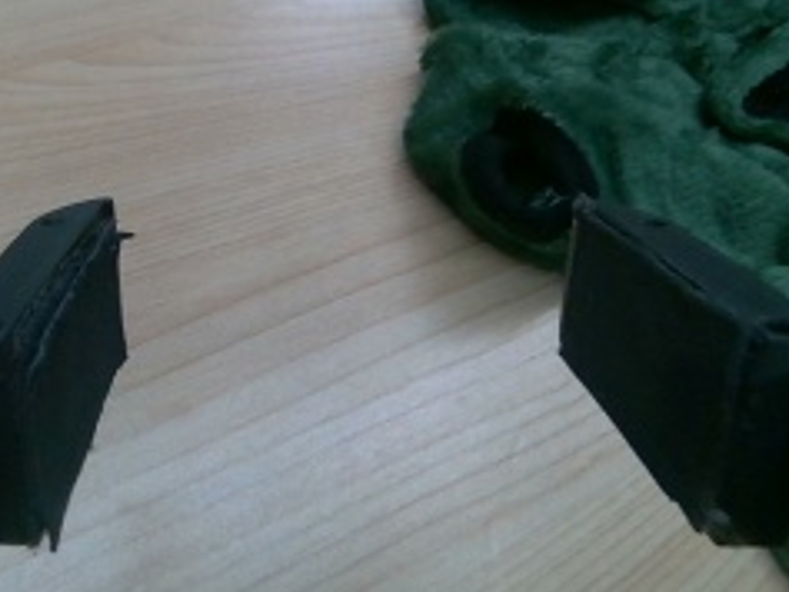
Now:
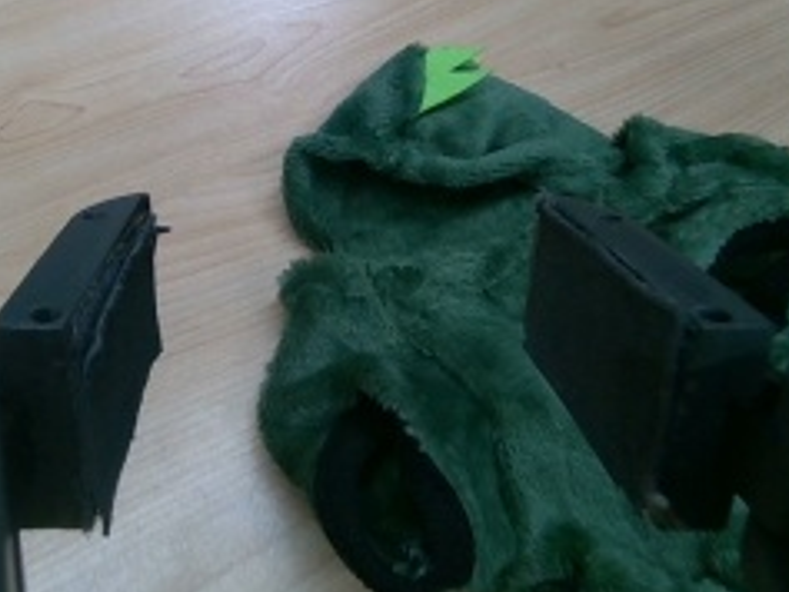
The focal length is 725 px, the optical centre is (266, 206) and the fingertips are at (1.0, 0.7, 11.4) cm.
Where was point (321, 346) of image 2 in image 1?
[460, 88]
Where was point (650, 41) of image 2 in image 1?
out of view
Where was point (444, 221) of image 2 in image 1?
[560, 26]
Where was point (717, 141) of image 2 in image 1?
out of view
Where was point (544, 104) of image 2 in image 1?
out of view
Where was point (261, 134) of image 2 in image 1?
out of view
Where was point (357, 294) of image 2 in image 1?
[491, 55]
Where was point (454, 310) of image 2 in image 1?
[571, 78]
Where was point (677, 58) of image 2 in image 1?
out of view
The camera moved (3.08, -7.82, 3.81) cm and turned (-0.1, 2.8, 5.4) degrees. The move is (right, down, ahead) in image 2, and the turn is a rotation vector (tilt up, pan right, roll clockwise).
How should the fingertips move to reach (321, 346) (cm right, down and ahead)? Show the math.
Same point in image 1: (460, 88)
Lens distortion: small
With the camera's turn undone = (460, 88) rotated by (0.1, -2.8, -5.4) degrees = (411, 72)
Shift in y = 72 - 346 = -274 px
Pixels from centre = 72 - 206 = -134 px
Depth = (focal length * move down - pixels from centre * move ahead) / shift = (725 * (-7.82) - (-134) * 3.81) / (-274) = (-5669.5 - (-510.54)) / (-274) = -5158.96 / (-274) = 18.8 cm
Right of the camera = (x - centre x) * depth / focal length = (321 - 266) * 18.8 / 725 = 1.4 cm
Down from the camera = (y - centre y) * depth / focal length = (346 - 206) * 18.8 / 725 = 3.6 cm
From the fingertips = (right, down, depth) - fingertips = (1.4, 3.6, 18.8) - (1.0, 0.7, 11.4) = (0.4, 2.9, 7.4) cm
Between the fingers? no
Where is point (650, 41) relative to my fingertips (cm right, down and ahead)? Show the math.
Same point in image 1: out of view, so can't triangulate
Depth ~ 29.6 cm
Right of the camera = (x - centre x) * depth / focal length = (650 - 266) * 29.6 / 725 = 15.7 cm
Down from the camera = (y - centre y) * depth / focal length = (41 - 206) * 29.6 / 725 = -6.7 cm
From the fingertips = (right, down, depth) - fingertips = (15.7, -6.7, 29.6) - (1.0, 0.7, 11.4) = (14.7, -7.4, 18.2) cm
Between the fingers? no
